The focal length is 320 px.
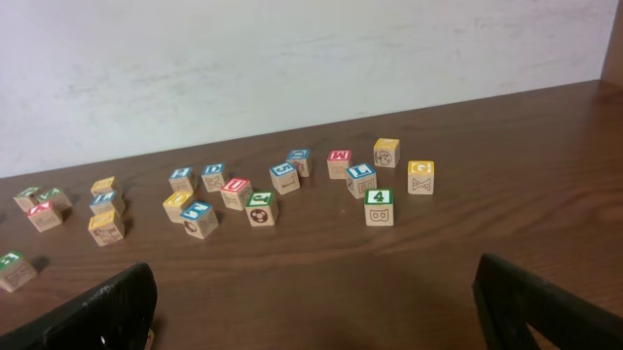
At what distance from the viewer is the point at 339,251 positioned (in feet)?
1.082

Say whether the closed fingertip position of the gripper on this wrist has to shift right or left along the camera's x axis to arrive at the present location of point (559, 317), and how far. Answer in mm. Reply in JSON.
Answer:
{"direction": "right", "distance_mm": 51}

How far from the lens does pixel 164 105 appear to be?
0.593 m

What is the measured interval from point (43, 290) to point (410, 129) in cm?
54.7

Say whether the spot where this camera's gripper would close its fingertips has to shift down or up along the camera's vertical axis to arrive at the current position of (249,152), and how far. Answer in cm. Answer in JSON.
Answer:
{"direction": "up", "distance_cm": 7.3}

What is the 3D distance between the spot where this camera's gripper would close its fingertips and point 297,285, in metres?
0.219

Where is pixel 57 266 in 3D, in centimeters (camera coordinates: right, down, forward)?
(-30.7, 11.5, 38.3)

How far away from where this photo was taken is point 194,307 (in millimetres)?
299

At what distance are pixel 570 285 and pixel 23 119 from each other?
33.69 inches

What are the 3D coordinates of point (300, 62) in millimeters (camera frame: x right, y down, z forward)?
(-14, -198, 562)

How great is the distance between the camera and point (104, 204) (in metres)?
0.438

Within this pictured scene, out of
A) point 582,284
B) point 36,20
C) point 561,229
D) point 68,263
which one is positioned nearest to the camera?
point 582,284

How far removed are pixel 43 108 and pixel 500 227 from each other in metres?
0.767

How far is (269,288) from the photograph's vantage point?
30.4cm

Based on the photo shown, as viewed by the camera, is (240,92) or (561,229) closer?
(561,229)

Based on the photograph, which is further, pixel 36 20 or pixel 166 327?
pixel 36 20

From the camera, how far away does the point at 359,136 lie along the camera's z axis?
54.7cm

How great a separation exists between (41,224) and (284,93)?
1.407 feet

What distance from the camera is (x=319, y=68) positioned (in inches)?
22.36

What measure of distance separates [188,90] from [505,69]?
588 mm

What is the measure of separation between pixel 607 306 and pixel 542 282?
24.9 cm

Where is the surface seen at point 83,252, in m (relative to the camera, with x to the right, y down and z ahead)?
(-0.288, 0.101, 0.399)

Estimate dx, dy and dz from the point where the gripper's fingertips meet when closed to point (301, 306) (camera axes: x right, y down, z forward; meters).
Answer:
(-0.006, 0.084, 0.186)

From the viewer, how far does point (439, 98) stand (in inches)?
23.80

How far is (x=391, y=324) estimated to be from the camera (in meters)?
0.253

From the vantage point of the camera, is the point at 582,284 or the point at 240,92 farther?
the point at 240,92

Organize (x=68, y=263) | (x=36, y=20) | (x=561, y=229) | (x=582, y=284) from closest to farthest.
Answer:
(x=582, y=284)
(x=561, y=229)
(x=68, y=263)
(x=36, y=20)
